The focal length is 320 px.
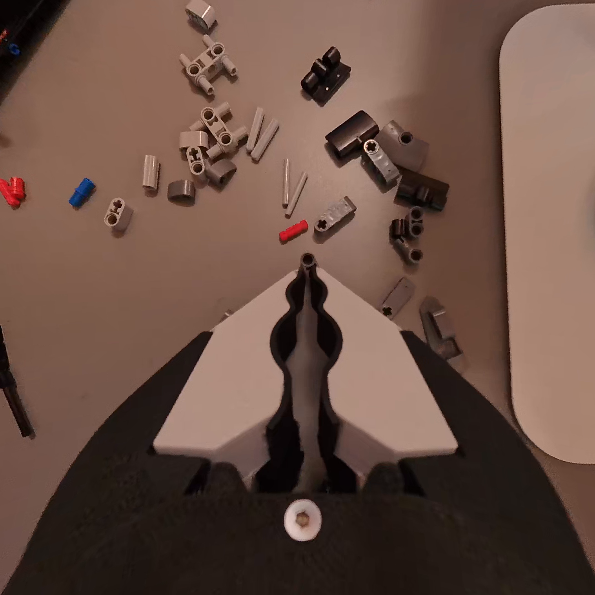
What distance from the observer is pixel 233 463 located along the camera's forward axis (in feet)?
0.213

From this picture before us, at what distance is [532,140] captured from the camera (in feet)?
0.509

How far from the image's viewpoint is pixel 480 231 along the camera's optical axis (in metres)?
0.158

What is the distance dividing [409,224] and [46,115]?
0.663 feet

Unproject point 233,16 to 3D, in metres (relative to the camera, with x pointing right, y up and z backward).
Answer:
(-0.034, 0.153, -0.175)

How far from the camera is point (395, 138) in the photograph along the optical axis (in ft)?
0.516

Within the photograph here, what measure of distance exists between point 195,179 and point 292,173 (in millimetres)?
51

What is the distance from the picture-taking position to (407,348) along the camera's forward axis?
8.8 cm

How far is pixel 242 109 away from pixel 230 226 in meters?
0.064

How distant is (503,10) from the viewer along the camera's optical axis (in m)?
0.165

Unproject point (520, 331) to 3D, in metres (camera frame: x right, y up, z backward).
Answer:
(0.108, -0.017, -0.149)

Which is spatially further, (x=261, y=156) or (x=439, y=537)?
(x=261, y=156)

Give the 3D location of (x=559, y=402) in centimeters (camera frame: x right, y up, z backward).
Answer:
(12.4, -5.0, -14.5)

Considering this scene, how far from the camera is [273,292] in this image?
113 millimetres

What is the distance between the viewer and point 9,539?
15.9 centimetres

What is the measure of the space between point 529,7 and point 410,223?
0.442ft

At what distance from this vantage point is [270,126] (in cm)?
16.4

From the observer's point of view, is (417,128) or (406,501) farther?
(417,128)

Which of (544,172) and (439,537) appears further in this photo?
(544,172)

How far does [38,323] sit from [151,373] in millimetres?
66

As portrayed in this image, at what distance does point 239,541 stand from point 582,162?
0.689ft
